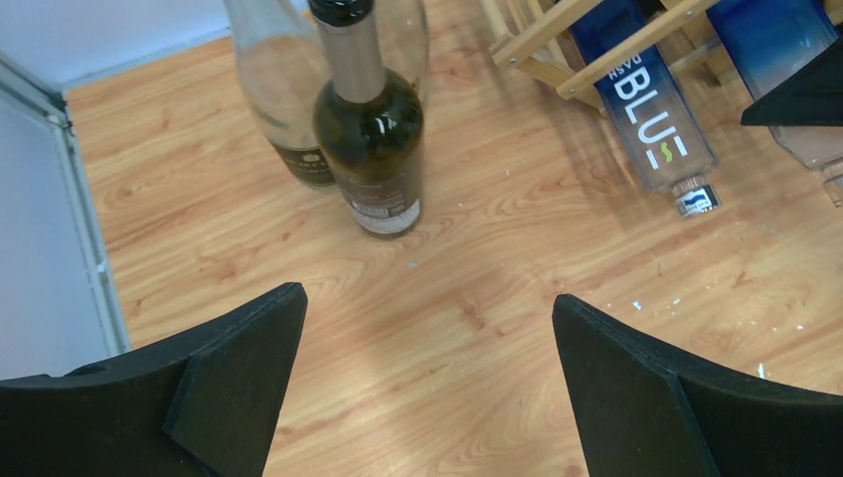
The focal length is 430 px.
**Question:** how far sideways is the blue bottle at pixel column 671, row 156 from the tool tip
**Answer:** 8.2 inches to the right

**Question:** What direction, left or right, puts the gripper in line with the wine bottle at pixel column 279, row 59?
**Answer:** left

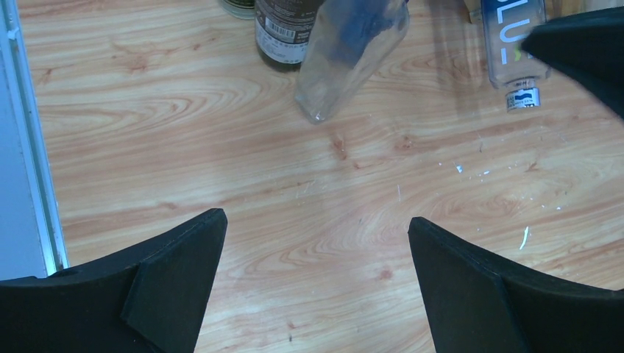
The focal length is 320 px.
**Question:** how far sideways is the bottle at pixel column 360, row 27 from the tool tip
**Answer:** 1.0 inches to the right

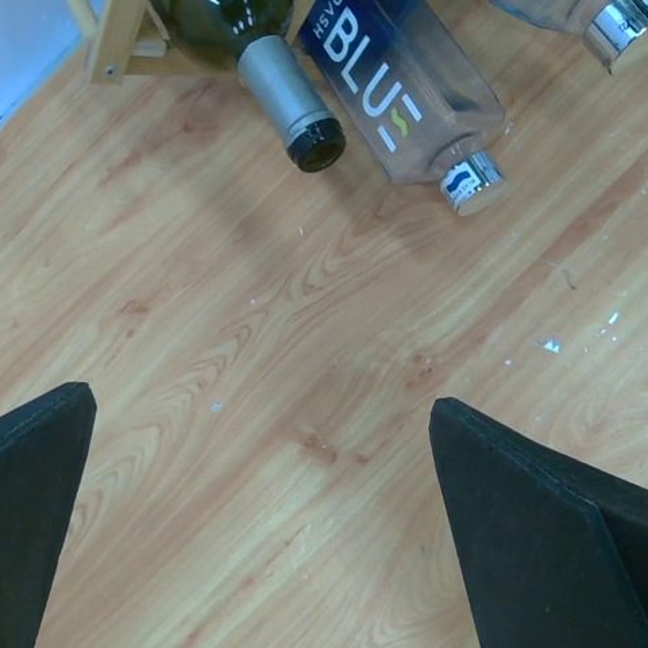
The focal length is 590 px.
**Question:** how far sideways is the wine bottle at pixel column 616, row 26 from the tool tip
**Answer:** 6.1 inches to the right

